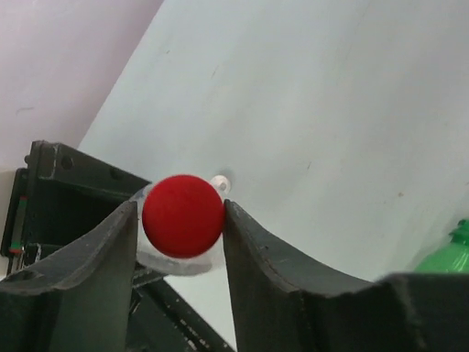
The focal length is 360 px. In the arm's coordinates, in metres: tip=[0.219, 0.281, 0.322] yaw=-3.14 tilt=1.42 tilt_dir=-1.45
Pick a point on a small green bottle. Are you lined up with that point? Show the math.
Small green bottle: at (453, 258)
Where the gripper would land if lowered vertically: (178, 209)
Offset right in the image ≈ 0.083 m
Offset up in the image ≈ 0.019 m (measured in the arm's xy plane; from this camera angle, the point appears below the landing spot)
Image right, in the arm's axes = (cos(yaw), sin(yaw)) = (cos(-3.14), sin(-3.14)) = (-1.000, -0.002)
Image up, in the arm's axes = (-sin(yaw), cos(yaw)) = (0.002, -1.000)
Move = offset right × image right + offset up × image up = 0.083 × (-1.000, -0.002) + 0.019 × (0.002, -1.000) = (-0.083, -0.019) m
New position = tip + move = (0.219, 0.281) + (-0.083, -0.019) = (0.136, 0.262) m
Length of the move = √((-0.083)² + (-0.019)²) = 0.085 m
Lined up (within 0.02 m)? 0.085 ≥ 0.02, so no
